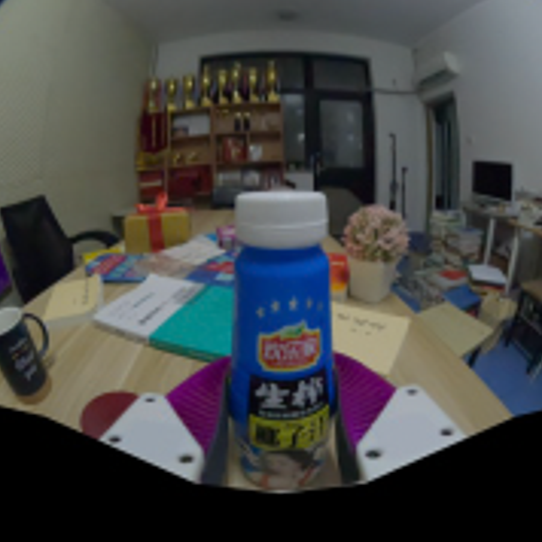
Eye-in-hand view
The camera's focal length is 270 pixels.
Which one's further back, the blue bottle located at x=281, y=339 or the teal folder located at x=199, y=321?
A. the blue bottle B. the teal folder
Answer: B.
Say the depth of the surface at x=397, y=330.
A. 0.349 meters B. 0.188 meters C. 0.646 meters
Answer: A.
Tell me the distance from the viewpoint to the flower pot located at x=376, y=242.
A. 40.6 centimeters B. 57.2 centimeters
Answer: A.
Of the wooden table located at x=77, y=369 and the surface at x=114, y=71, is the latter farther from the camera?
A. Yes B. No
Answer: A.
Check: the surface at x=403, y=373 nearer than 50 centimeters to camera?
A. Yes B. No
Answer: A.
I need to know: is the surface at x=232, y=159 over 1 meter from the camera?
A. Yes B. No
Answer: A.
